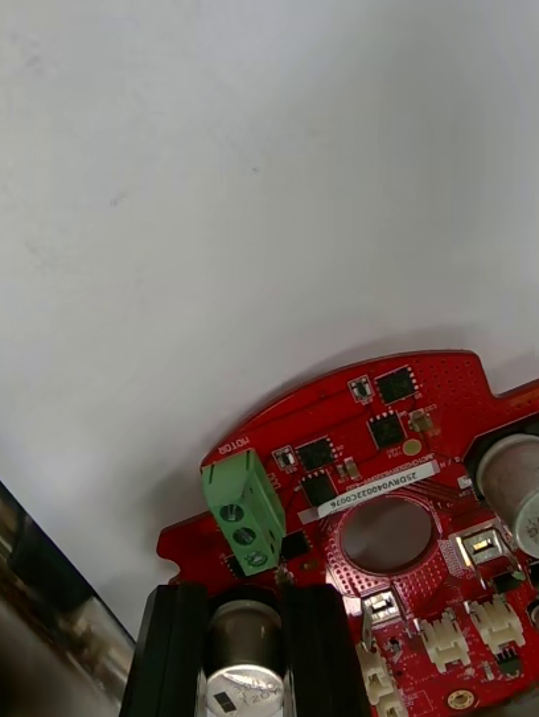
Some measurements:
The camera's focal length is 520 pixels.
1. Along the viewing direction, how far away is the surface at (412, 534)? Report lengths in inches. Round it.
around 4in
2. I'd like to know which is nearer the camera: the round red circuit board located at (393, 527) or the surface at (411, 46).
the surface at (411, 46)
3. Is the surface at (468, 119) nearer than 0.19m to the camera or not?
yes
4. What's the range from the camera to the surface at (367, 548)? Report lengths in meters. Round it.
around 0.11m
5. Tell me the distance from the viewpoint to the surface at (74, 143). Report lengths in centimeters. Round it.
around 8cm
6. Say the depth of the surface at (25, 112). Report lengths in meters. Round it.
around 0.08m
